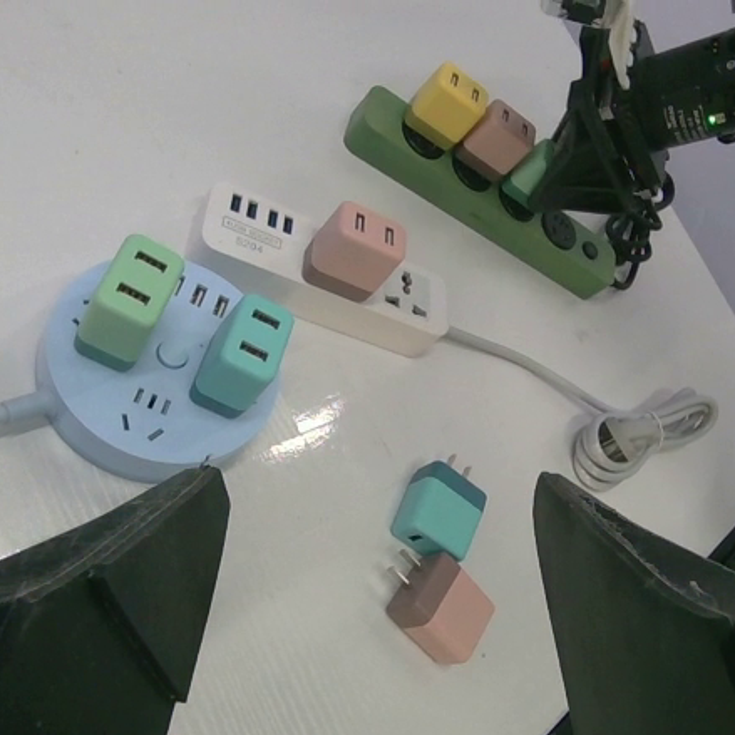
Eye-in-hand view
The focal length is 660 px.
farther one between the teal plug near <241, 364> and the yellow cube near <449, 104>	The yellow cube
